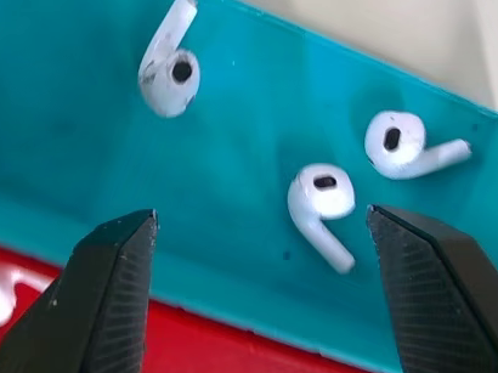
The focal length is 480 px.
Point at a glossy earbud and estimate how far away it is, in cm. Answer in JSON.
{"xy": [321, 193], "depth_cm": 15.7}
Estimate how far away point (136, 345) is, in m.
0.081
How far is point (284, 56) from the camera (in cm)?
16.3
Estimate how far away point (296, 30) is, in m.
0.161
